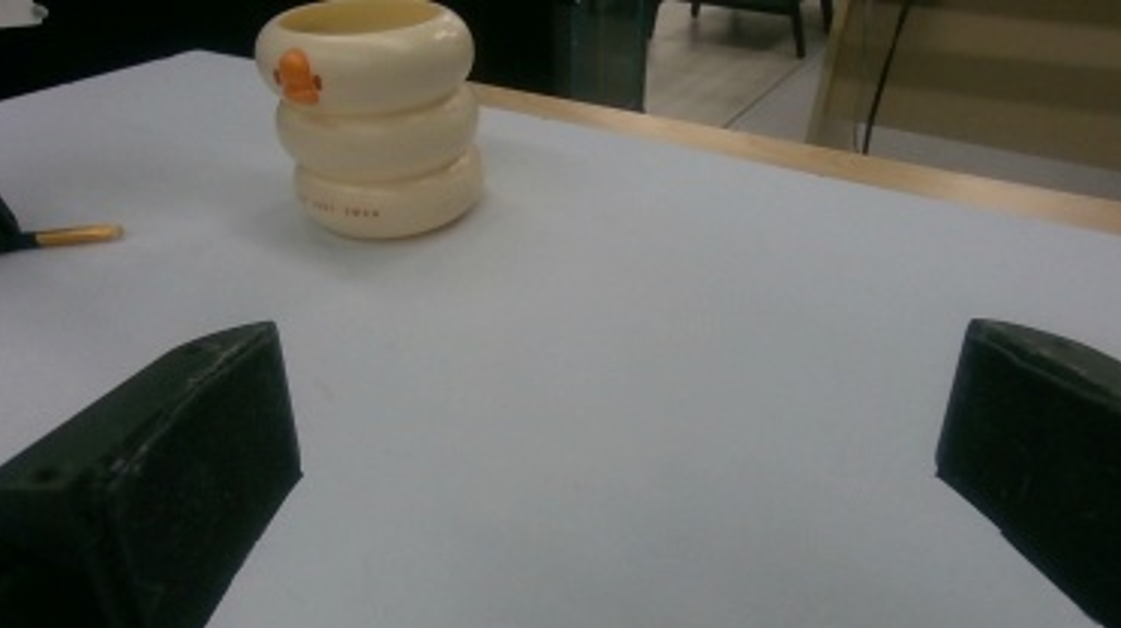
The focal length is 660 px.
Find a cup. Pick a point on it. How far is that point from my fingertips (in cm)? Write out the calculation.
Where the fingertips would meet: at (621, 398), depth ~ 11.2 cm
Cup: at (377, 115), depth ~ 30.1 cm
Ahead = object depth - fingertip depth = 30.1 - 11.2 = 18.9 cm
Right of the fingertips ~ -9.8 cm
Down from the fingertips ~ -12.0 cm
Total distance = sqrt(ahead**2 + right**2 + down**2) = sqrt(18.9**2 + (-9.8)**2 + (-12.0)**2) = 24.4 cm
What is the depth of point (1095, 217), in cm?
39.8
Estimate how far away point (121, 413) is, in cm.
6.5
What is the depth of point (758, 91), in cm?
265.2
